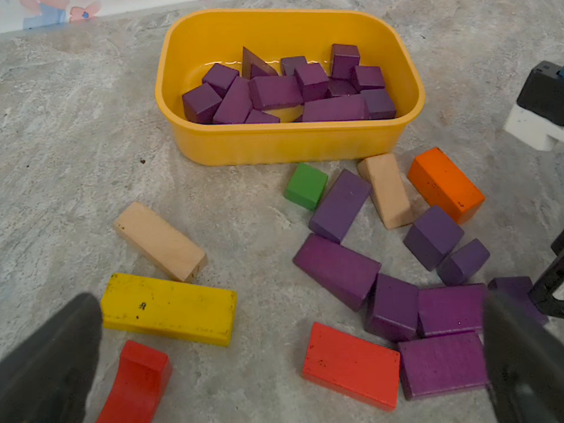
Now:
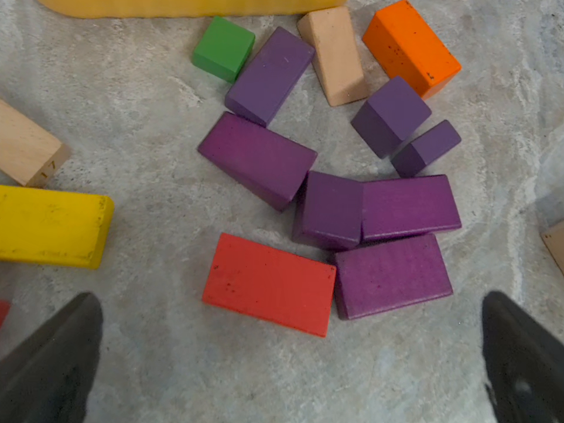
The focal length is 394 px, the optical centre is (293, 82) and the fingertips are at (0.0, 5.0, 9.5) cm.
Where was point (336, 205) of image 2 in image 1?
[398, 300]
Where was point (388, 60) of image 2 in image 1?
[427, 193]
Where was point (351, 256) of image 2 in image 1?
[411, 346]
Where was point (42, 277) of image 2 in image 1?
[192, 351]
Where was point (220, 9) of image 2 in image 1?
[303, 157]
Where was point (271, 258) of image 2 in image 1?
[350, 343]
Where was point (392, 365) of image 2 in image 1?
out of view
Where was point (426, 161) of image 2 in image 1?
[464, 273]
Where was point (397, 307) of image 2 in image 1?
[451, 391]
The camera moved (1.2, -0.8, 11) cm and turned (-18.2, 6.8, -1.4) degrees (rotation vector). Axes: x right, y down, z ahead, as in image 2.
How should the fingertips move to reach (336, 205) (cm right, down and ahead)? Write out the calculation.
Same point in image 1: (398, 300)
Lens distortion: small, but non-square pixels can throw off triangulation
Depth by eye ≈ 19.7 cm
Right of the camera ≈ 2.2 cm
Down from the camera ≈ 5.7 cm
Offset = (right, down, depth) - fingertips = (2.2, 5.7, 19.7) - (0.0, 5.0, 9.5) = (2.2, 0.7, 10.2) cm
Between the fingers? no
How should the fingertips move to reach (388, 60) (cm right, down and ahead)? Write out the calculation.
Same point in image 1: (427, 193)
Lens distortion: small, but non-square pixels can throw off triangulation
Depth by eye ≈ 26.7 cm
Right of the camera = (x - centre x) * depth / focal length = (388 - 293) * 26.7 / 394 = 6.4 cm
Down from the camera = (y - centre y) * depth / focal length = (60 - 82) * 26.7 / 394 = -1.5 cm
Offset = (right, down, depth) - fingertips = (6.4, -1.5, 26.7) - (0.0, 5.0, 9.5) = (6.4, -6.5, 17.2) cm
Between the fingers? no
